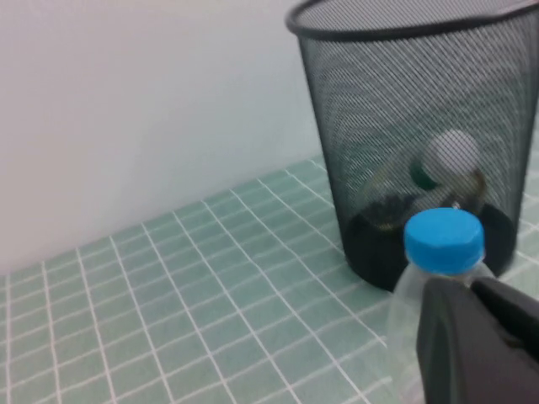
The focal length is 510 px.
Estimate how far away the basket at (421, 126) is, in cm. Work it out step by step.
Actual size ≈ 17.3 cm
Edge pixels: (322, 145), (530, 145)
Size in pixels = 530 - 322 = 208 px
Depth = focal length × actual size / size in pixels = 510 × 17.3 / 208 = 42.4 cm
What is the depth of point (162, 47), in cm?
66.3
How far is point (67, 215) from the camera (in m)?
0.712
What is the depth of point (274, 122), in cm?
77.4
